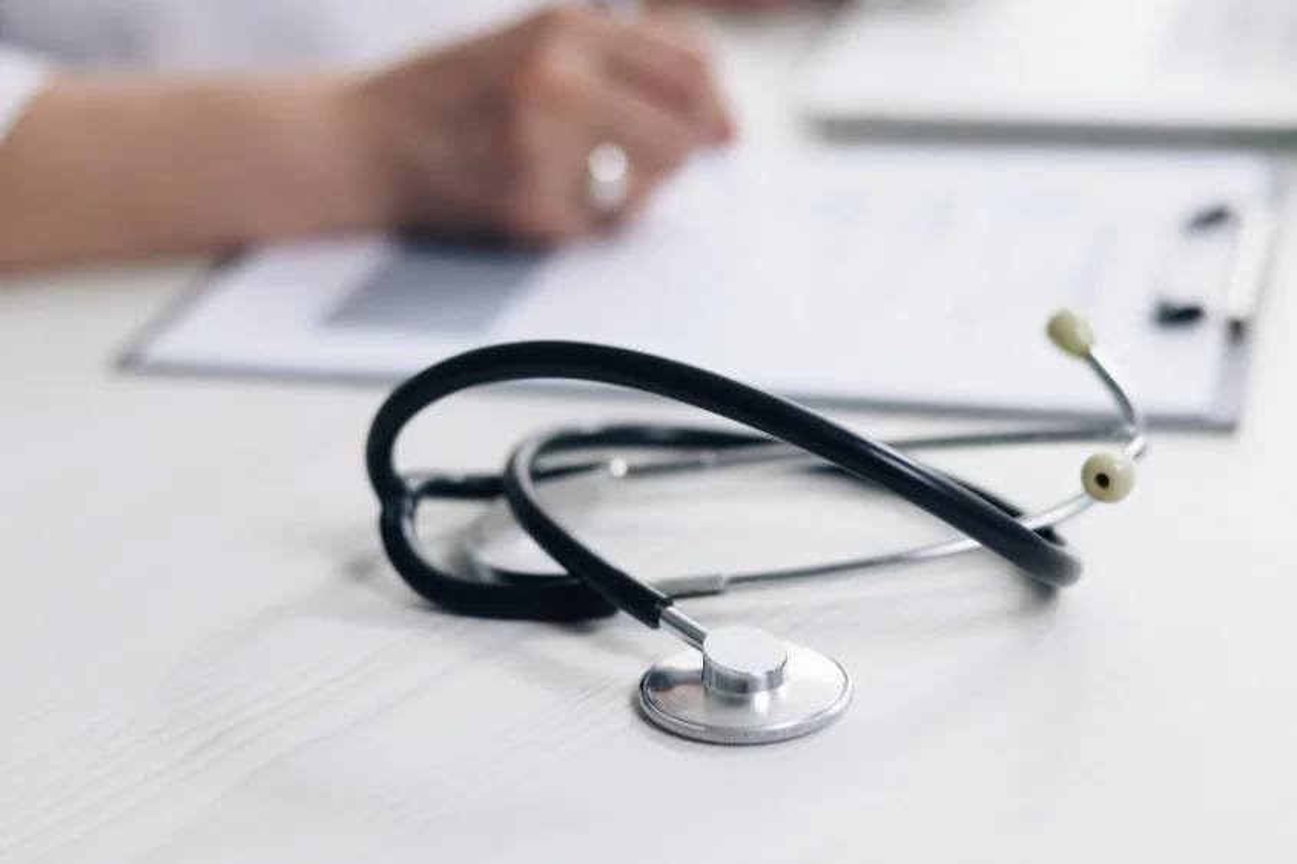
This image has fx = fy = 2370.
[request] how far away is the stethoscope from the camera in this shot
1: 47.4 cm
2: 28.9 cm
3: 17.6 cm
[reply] 1
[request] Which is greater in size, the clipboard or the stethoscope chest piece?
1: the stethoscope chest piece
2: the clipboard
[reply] 2
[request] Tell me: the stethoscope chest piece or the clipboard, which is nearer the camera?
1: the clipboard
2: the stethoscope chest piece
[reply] 2
